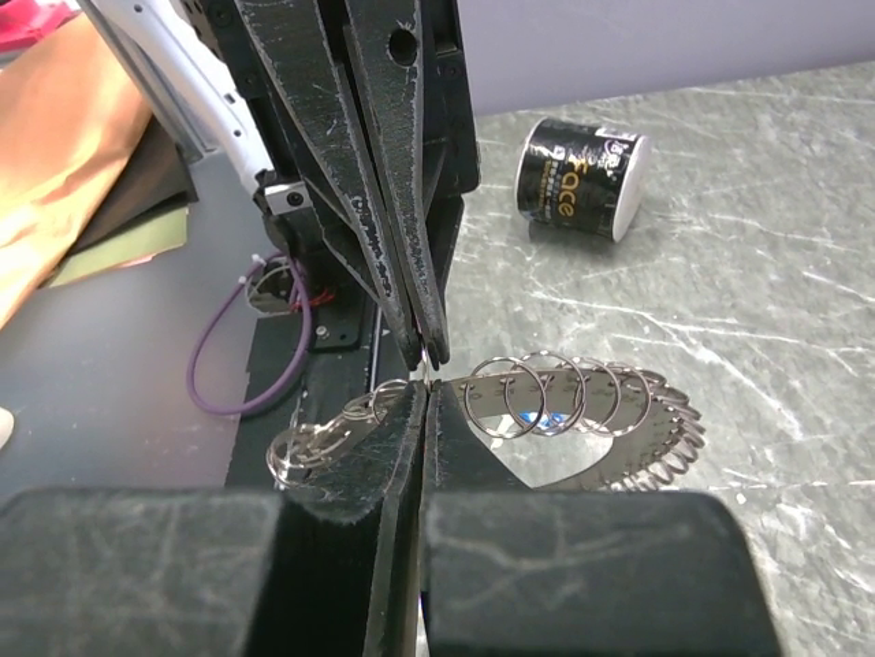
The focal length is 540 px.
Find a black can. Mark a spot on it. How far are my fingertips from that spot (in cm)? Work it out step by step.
Where the fingertips would meet: pixel (428, 392), depth ≈ 14.9 cm
Black can: pixel (581, 171), depth ≈ 48.6 cm
Ahead = object depth - fingertip depth = 48.6 - 14.9 = 33.7 cm
Right of the fingertips ≈ 12.7 cm
Down from the fingertips ≈ -15.8 cm
Straight-line distance = sqrt(ahead^2 + right^2 + down^2) = sqrt(33.7^2 + 12.7^2 + (-15.8)^2) = 39.3 cm
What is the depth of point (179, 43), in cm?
40.9
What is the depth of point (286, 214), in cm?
45.1
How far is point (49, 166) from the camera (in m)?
0.70
